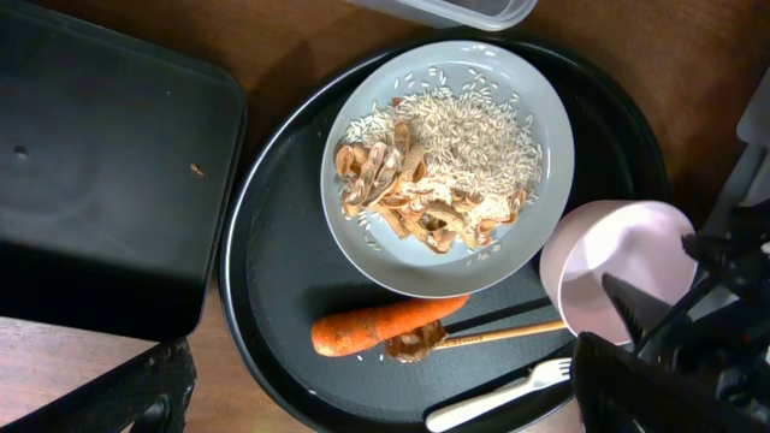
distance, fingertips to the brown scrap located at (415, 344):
23.7 cm
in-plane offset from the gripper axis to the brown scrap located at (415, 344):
right 2.5 cm and down 16.2 cm
